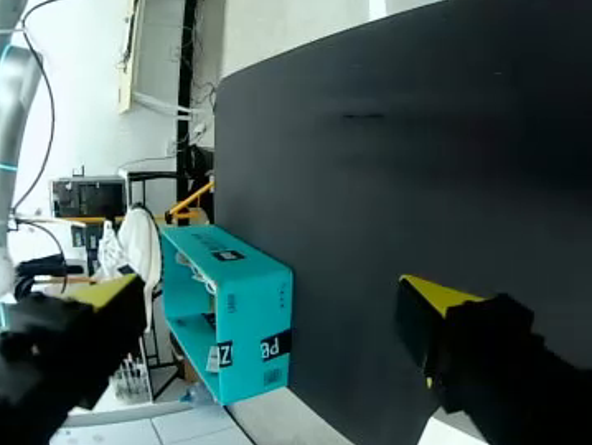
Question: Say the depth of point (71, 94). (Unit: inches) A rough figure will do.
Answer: Its depth is about 101 inches.

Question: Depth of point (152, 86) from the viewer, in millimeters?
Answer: The camera is 3060 millimeters from point (152, 86).

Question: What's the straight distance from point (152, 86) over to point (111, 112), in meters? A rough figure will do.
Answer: Roughly 0.51 meters in a straight line.

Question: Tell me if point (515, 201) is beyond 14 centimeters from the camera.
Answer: yes

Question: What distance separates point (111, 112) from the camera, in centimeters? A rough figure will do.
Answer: 285 centimeters from the camera.

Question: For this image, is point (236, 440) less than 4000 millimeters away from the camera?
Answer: yes

